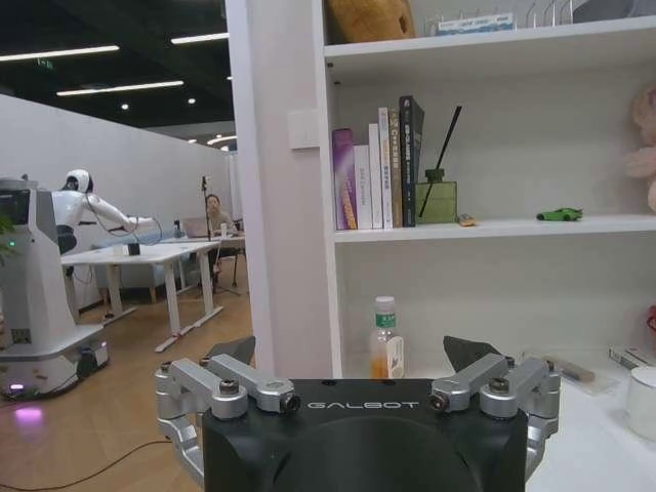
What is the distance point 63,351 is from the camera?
2.450 meters

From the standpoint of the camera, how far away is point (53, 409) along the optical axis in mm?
2301

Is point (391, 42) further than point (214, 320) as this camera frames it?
No

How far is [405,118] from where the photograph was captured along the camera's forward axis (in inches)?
30.87

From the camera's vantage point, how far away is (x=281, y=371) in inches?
43.61

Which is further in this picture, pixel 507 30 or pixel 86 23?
pixel 86 23

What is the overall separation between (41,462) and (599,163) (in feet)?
8.042

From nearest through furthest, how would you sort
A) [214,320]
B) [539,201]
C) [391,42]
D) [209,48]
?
1. [391,42]
2. [539,201]
3. [214,320]
4. [209,48]

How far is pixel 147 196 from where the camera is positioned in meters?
5.021

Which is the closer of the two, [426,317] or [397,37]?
[397,37]

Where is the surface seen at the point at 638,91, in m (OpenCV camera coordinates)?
(0.694, -0.359, 0.891)

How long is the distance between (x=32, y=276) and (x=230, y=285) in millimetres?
2709

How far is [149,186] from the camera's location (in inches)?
199.16

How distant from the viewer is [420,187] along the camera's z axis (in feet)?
2.837

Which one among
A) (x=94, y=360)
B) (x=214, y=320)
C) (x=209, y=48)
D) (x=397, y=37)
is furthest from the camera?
(x=209, y=48)

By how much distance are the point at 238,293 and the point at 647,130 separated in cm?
419.2

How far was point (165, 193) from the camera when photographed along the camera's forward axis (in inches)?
210.94

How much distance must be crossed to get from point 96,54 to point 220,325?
4502mm

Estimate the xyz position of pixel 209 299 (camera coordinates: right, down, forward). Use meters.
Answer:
(-1.154, 0.467, 3.912)

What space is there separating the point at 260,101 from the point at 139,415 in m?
1.944

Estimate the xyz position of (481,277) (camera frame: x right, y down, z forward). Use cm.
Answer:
(38.1, 6.3, 99.9)

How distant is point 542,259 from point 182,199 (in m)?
5.460

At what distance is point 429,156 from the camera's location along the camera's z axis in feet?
3.180
